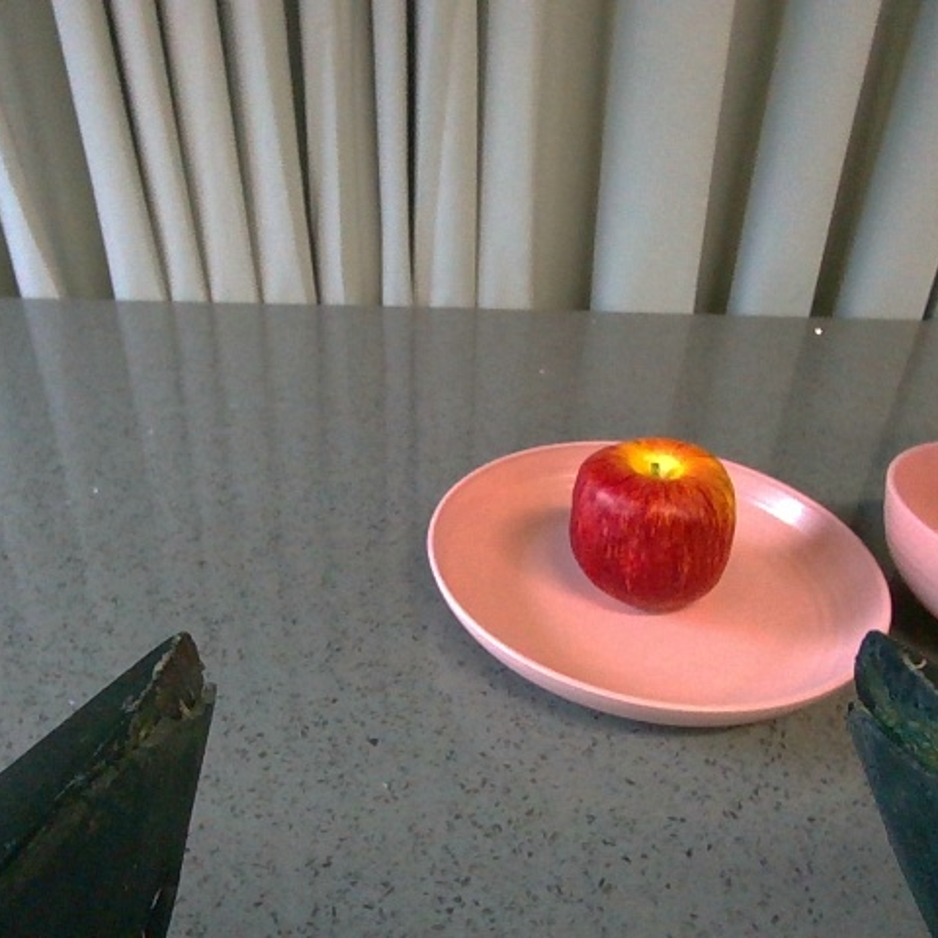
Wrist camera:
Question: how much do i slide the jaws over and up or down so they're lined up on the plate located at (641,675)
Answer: right 6.9 centimeters and down 15.0 centimeters

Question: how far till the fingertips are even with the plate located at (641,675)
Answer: about 14.9 centimeters

